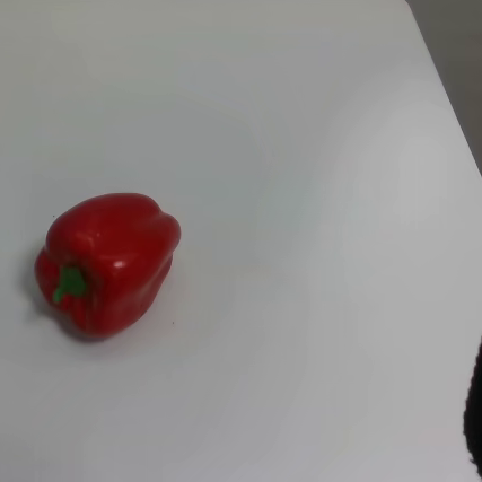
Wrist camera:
Query: From the wrist camera, does the red bell pepper located at (107, 263) show up left or right of the gripper?
Result: left
Query: How far forward is the red bell pepper located at (107, 263), measured from the fingertips along where the gripper points?
Result: 0.234 meters
